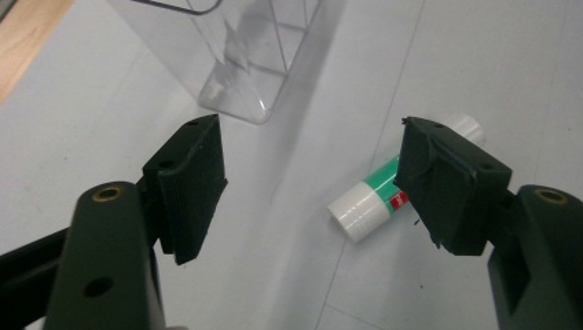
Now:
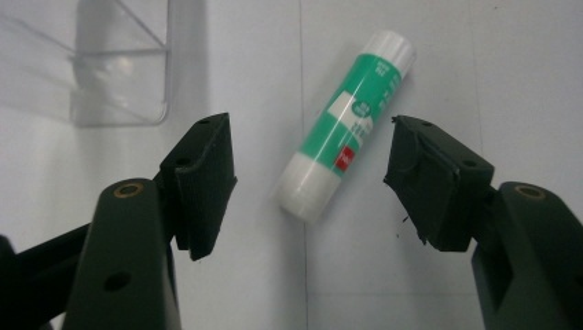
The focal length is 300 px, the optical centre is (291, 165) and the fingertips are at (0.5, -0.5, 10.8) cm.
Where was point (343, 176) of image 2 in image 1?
[392, 214]
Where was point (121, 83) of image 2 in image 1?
[245, 86]
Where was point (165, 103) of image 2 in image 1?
[270, 111]
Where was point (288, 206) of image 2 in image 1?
[339, 219]
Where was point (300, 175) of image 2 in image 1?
[359, 197]
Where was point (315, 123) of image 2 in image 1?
[382, 166]
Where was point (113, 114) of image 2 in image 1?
[229, 105]
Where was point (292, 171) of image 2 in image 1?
[353, 193]
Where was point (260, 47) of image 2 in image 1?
[358, 96]
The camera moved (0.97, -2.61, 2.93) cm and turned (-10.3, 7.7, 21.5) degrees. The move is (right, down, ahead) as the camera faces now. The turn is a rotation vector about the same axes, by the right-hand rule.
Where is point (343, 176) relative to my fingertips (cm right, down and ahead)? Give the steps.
Same point in image 1: (392, 214)
Lens distortion: small
With the camera's turn undone = (392, 214) rotated by (10.3, -7.7, -21.5) degrees = (350, 129)
Shift in y = 129 - 176 = -47 px
Pixels from centre = 129 - 165 = -36 px
Depth = (focal length * move down - pixels from centre * move ahead) / shift = (300 * (-2.61) - (-36) * 2.93) / (-47) = (-783 - (-105.48)) / (-47) = -677.52 / (-47) = 14.4 cm
Right of the camera = (x - centre x) * depth / focal length = (343 - 291) * 14.4 / 300 = 2.5 cm
Down from the camera = (y - centre y) * depth / focal length = (176 - 165) * 14.4 / 300 = 0.5 cm
Offset = (right, down, depth) - fingertips = (2.5, 0.5, 14.4) - (0.5, -0.5, 10.8) = (2.0, 1.0, 3.6) cm
Between the fingers? no
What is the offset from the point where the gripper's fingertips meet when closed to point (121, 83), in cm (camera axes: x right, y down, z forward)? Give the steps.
Same point in image 1: (245, 86)
Lens distortion: small
With the camera's turn undone = (245, 86) rotated by (10.3, -7.7, -21.5) degrees = (160, 55)
Shift in x = 160 - 121 = 39 px
Pixels from centre = 160 - 291 = -131 px
Depth = (focal length * move right - pixels from centre * move ahead) / shift = (300 * 0.97 - (-131) * 2.93) / 39 = (291 - (-383.83)) / 39 = 674.83 / 39 = 17.3 cm
Right of the camera = (x - centre x) * depth / focal length = (121 - 291) * 17.3 / 300 = -9.8 cm
Down from the camera = (y - centre y) * depth / focal length = (83 - 165) * 17.3 / 300 = -4.7 cm
Offset = (right, down, depth) - fingertips = (-9.8, -4.7, 17.3) - (0.5, -0.5, 10.8) = (-10.3, -4.2, 6.5) cm
Between the fingers? no
